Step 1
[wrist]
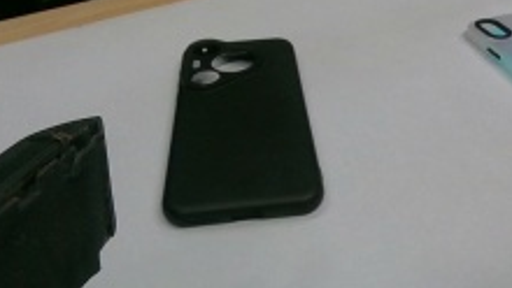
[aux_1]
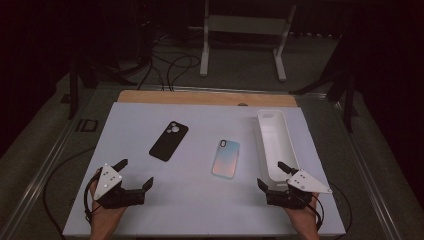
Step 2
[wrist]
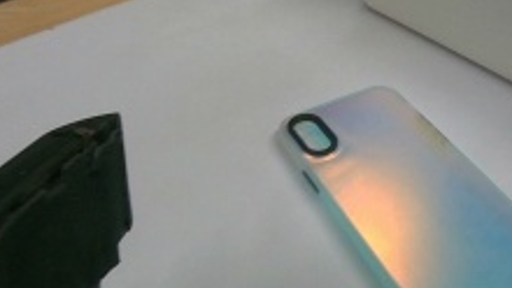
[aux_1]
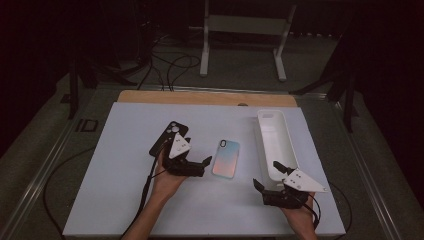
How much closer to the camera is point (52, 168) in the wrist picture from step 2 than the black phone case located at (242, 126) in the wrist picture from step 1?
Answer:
20.9 centimetres
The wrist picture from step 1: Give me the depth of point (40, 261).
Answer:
7.3 centimetres
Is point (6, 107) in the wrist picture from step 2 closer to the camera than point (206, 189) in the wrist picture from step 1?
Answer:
No
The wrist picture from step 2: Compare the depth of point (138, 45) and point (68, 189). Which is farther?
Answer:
Point (138, 45)
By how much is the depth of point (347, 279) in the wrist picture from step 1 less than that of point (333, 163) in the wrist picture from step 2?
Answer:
4.2 centimetres
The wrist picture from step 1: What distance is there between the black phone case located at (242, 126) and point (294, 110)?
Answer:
3.2 centimetres
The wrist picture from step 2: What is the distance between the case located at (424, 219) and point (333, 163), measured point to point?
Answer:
5.3 centimetres
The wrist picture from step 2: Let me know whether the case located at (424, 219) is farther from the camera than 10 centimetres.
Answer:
Yes
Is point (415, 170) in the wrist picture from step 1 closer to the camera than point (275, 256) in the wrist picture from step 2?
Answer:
No
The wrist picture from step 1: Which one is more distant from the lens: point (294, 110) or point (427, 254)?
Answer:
Point (294, 110)
